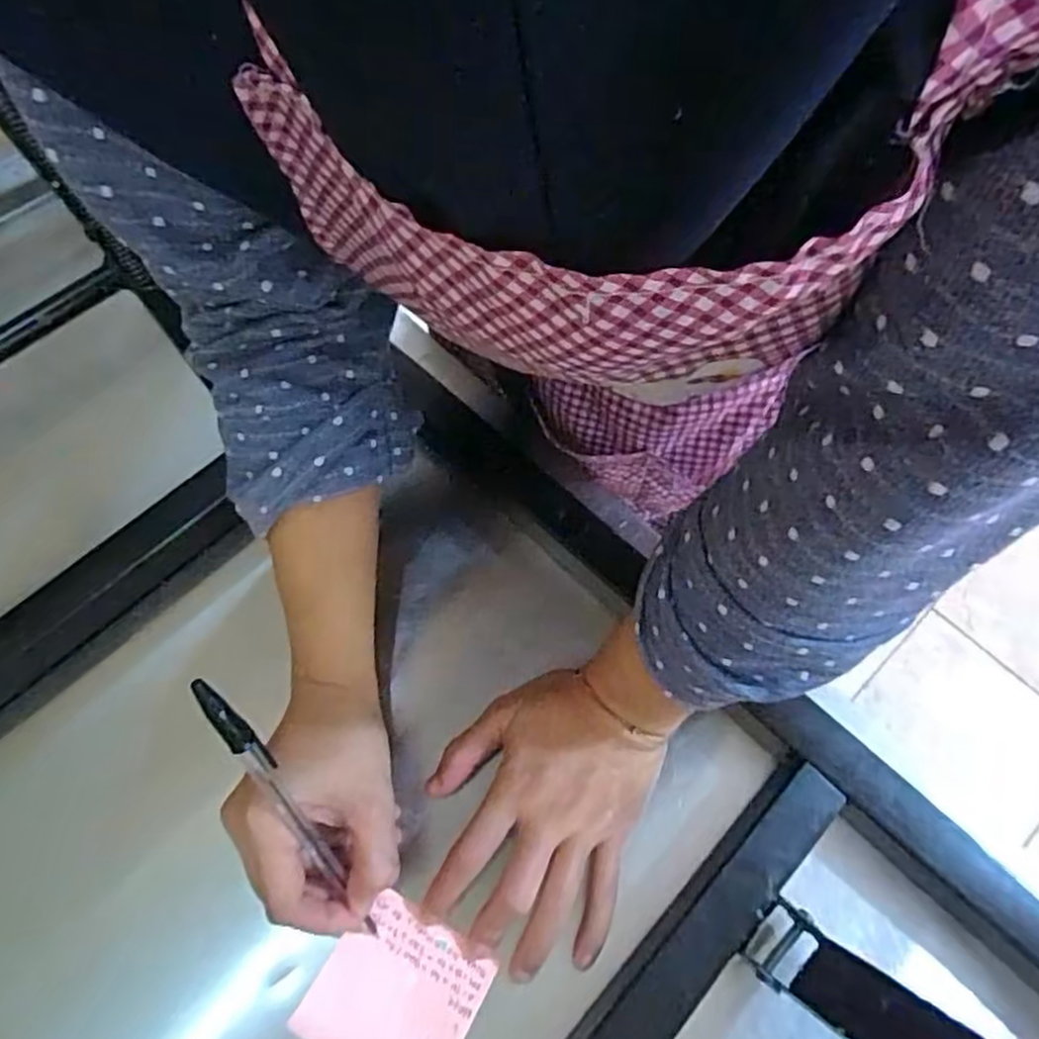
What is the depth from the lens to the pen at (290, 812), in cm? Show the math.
Edge pixels: (198, 678), (345, 889)
True span across the view ≈ 11.5 cm
Apparent span = √((345 − 198)² + (889 − 678)²) = 257 px
Focal length ≈ 730 px
Distance from the camera = focal length × true span / apparent span = 730 × 11.5 / 257 = 32.7 cm
